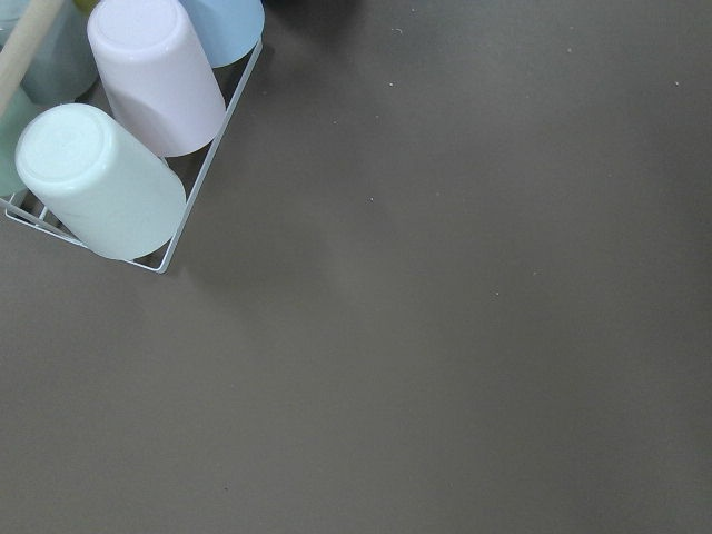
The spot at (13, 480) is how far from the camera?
approx. 0.392m

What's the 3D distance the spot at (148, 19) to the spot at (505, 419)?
approx. 0.391m

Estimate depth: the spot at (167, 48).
approx. 0.291m

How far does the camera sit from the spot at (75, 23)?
approx. 0.328m

